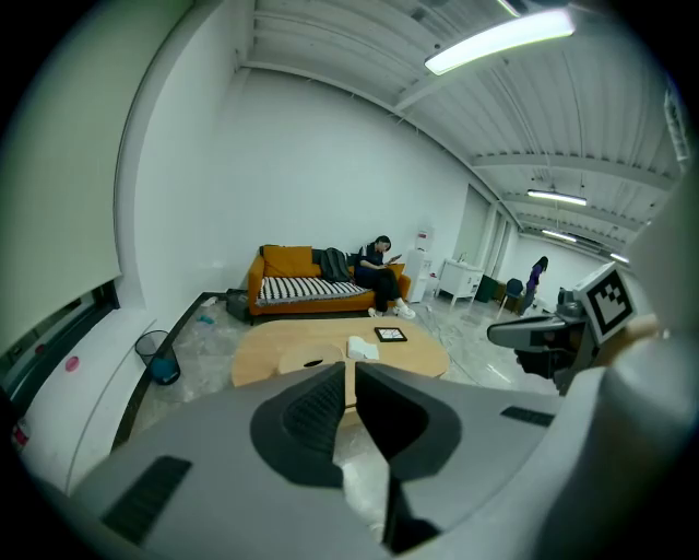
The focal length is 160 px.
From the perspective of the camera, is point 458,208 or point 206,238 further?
point 458,208

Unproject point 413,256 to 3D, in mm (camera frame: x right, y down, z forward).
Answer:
(994, -393, 2465)

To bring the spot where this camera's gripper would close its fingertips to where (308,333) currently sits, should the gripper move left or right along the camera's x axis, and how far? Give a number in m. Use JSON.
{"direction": "left", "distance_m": 0.205}

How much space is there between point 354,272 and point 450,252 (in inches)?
89.69

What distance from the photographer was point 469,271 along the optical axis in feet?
9.034

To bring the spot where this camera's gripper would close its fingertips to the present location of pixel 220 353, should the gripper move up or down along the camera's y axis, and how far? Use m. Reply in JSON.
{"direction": "down", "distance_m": 0.473}

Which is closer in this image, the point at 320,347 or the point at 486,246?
the point at 320,347

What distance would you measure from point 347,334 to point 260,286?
0.881m

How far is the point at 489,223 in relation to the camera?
342.6 centimetres

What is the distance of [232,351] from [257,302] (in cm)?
42.7

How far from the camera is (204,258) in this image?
145.9 cm

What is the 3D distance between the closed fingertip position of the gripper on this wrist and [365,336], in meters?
0.738

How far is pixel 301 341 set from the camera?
686 millimetres

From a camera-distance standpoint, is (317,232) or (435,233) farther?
(435,233)

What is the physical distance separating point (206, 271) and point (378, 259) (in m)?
2.072

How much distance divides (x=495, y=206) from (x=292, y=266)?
199.42 inches

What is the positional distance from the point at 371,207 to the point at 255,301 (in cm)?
177.3

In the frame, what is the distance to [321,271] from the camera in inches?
71.41

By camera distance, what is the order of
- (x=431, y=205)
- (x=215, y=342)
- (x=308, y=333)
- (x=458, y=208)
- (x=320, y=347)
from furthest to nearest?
(x=458, y=208) → (x=431, y=205) → (x=215, y=342) → (x=308, y=333) → (x=320, y=347)

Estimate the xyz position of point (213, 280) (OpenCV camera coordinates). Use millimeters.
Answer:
(-1542, -12, 1554)

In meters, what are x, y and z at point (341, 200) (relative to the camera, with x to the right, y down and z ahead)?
(-0.104, -0.988, 1.889)

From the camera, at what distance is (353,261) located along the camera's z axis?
7.022ft

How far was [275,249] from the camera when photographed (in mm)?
1639

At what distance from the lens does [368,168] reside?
1.870 metres

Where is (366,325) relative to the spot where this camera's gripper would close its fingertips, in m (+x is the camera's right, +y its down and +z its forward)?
(0.085, 0.194, 0.797)

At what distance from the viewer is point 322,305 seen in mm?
1488

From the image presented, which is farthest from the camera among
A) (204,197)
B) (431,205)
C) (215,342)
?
(431,205)
